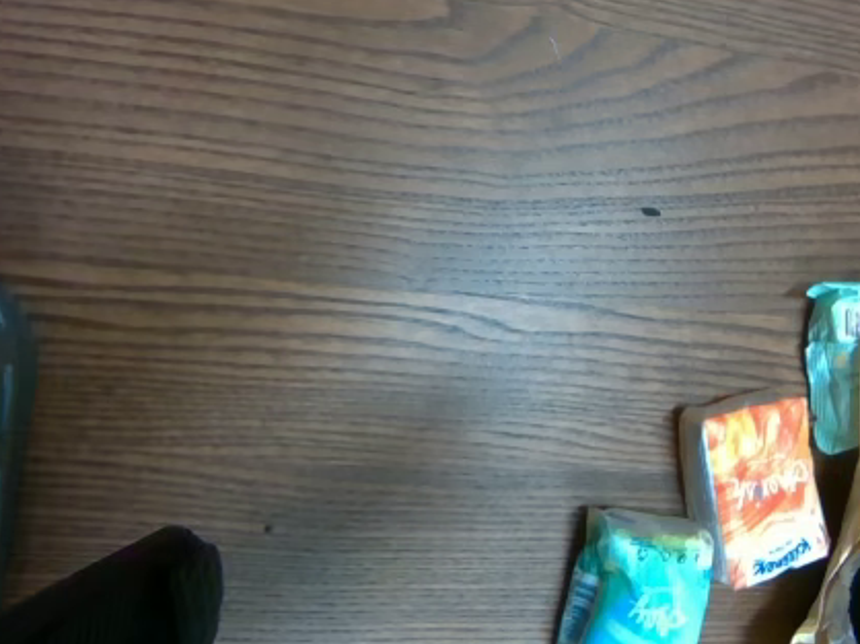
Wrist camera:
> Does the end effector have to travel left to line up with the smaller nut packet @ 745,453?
No.
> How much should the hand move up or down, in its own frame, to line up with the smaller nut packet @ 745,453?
9.5 centimetres down.
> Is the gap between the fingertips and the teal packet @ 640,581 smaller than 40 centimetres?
Yes.
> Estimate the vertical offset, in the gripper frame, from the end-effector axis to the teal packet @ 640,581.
12.8 centimetres down.
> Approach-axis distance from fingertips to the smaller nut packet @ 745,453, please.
Approx. 15.7 centimetres.
